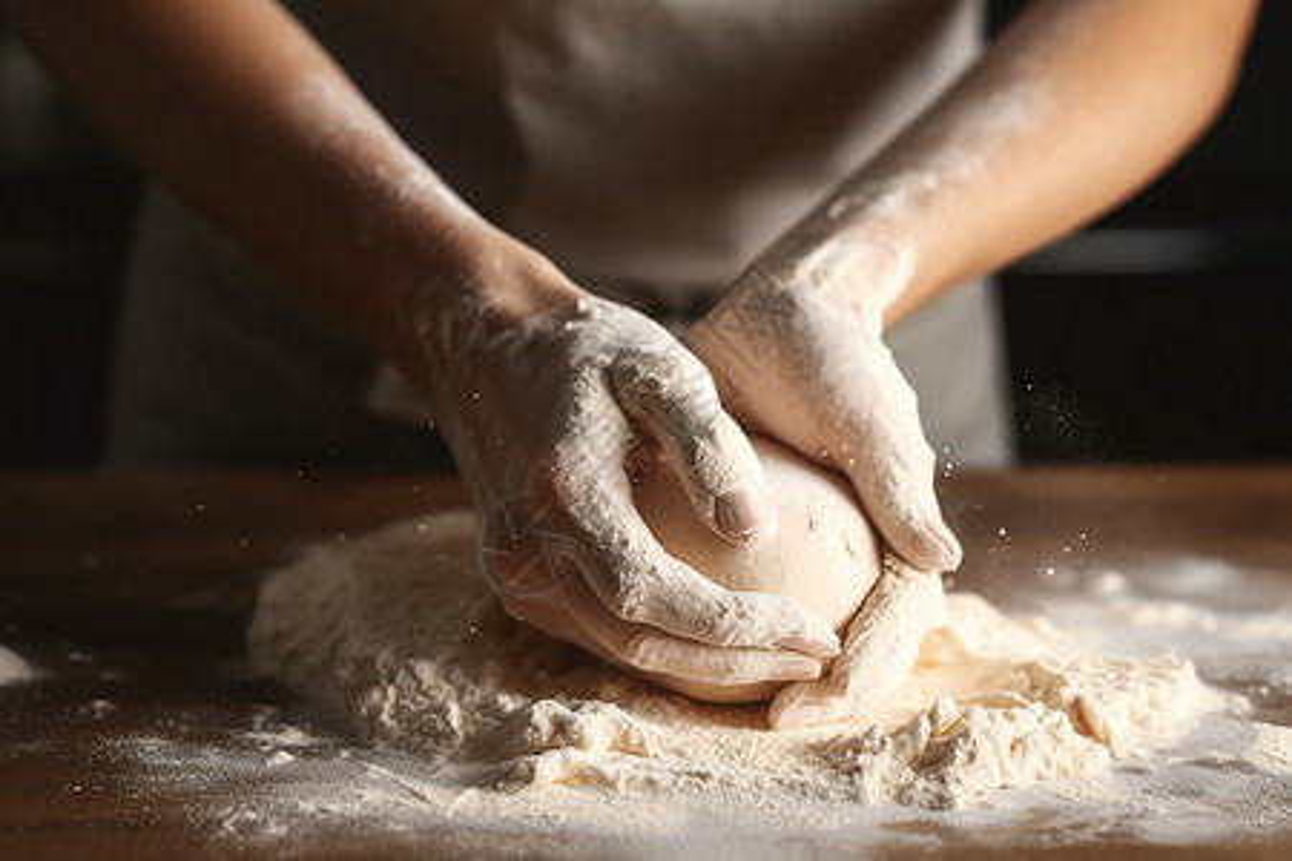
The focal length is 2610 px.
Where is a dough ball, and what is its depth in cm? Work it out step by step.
Location: (779, 561)
Opposite edges: (673, 555), (877, 543)
Span in pixels = sqrt((877 - 673)**2 + (555 - 543)**2) = 204 px
Actual span ~ 8.5 cm
Distance = focal length * actual span / span in pixels = 2610 * 8.5 / 204 = 108.8 cm
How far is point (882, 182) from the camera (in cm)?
128.1
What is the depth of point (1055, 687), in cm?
110.4
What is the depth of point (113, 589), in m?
1.333
